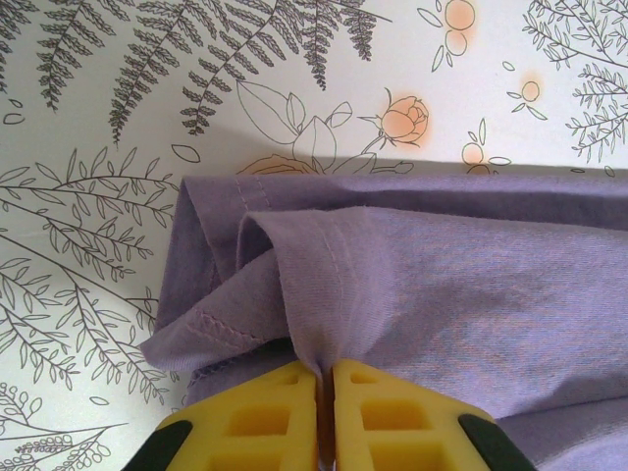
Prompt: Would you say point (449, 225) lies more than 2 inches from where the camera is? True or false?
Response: true

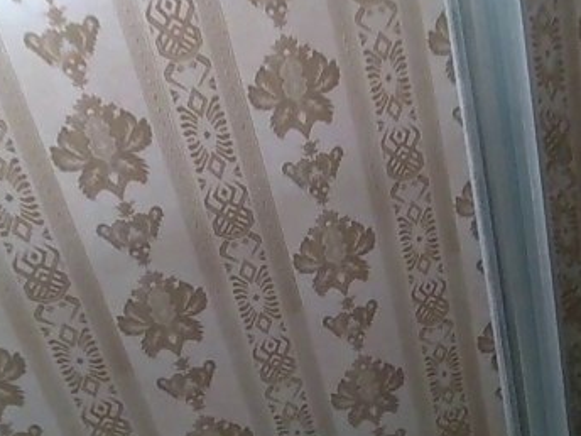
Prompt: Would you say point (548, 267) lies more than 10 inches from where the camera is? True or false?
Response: true

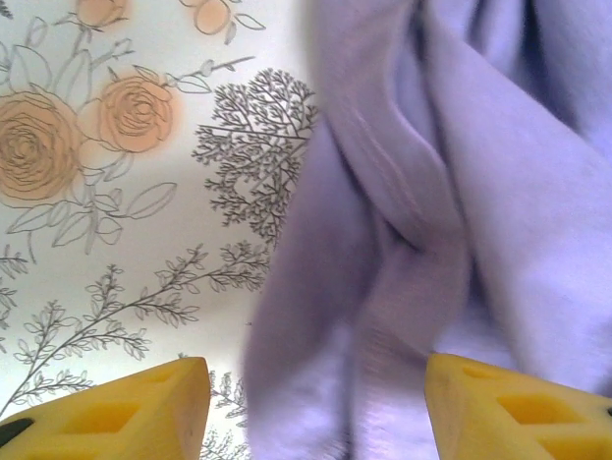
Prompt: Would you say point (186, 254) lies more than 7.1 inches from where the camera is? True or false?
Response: false

